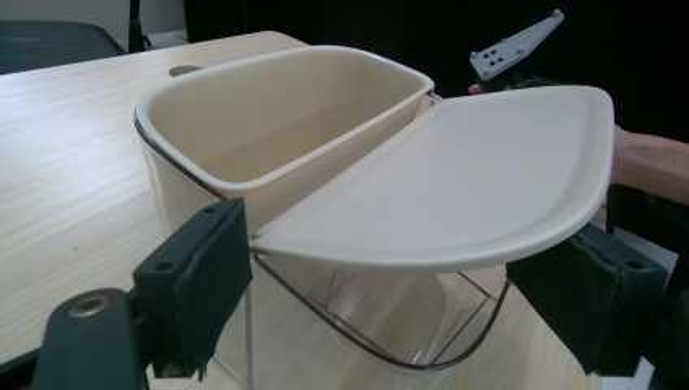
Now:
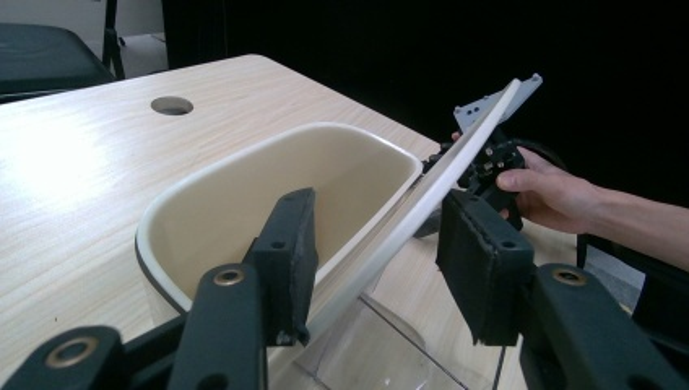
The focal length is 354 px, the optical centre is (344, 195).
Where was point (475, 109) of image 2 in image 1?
[492, 52]
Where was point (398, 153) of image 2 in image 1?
[408, 73]
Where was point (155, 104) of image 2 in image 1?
[172, 72]
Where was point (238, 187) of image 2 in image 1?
[242, 95]
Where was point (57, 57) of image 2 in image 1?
[86, 50]
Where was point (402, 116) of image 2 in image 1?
hidden
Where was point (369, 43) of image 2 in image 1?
[386, 23]
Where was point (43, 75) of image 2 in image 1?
hidden
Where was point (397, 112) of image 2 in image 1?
hidden
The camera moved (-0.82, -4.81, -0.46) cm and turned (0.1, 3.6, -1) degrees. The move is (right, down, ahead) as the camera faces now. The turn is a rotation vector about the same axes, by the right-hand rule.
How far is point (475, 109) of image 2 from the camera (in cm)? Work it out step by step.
In image 1: (492, 52)
Lens distortion: small
With the camera's turn undone = (492, 52) rotated by (-0.1, -3.6, 1) degrees = (469, 58)
Disparity in y = 58 − 109 = -51 px
Pixels from centre = 58 − 195 = -137 px
Depth = (focal length × move down − pixels from centre × move ahead) ÷ disparity = (354 × (-4.81) − (-137) × (-0.46)) ÷ (-51) = (-1702.74 − 63.02) ÷ (-51) = -1765.76 ÷ (-51) = 34.6 cm
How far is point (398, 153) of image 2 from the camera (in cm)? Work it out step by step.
In image 1: (408, 73)
Lens distortion: small
With the camera's turn undone = (408, 73) rotated by (-0.1, -3.6, 1) degrees = (387, 76)
Disparity in y = 76 − 153 = -77 px
Pixels from centre = 76 − 195 = -119 px
Depth = (focal length × move down − pixels from centre × move ahead) ÷ disparity = (354 × (-4.81) − (-119) × (-0.46)) ÷ (-77) = (-1702.74 − 54.74) ÷ (-77) = -1757.48 ÷ (-77) = 22.8 cm
